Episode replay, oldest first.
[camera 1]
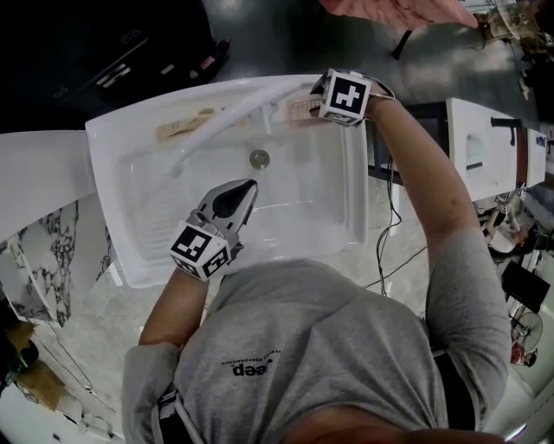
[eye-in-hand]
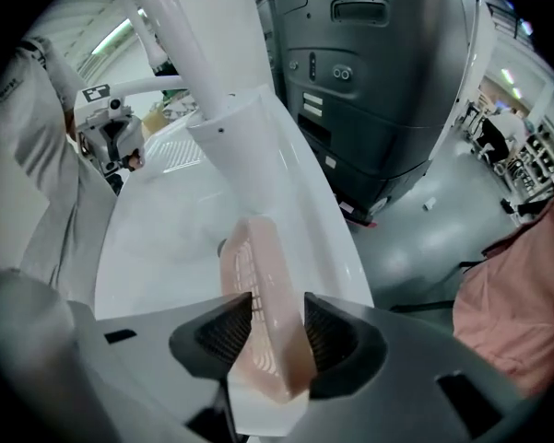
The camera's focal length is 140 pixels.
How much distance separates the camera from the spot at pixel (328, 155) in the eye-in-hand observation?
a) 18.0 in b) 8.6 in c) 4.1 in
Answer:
a
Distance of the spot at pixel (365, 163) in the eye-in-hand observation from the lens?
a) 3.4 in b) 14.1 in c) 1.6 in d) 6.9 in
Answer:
b
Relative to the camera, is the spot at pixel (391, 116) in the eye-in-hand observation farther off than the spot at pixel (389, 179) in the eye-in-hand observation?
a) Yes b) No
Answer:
b
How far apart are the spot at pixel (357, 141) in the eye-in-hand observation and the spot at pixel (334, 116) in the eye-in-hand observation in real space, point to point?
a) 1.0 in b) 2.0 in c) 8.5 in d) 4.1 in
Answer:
d
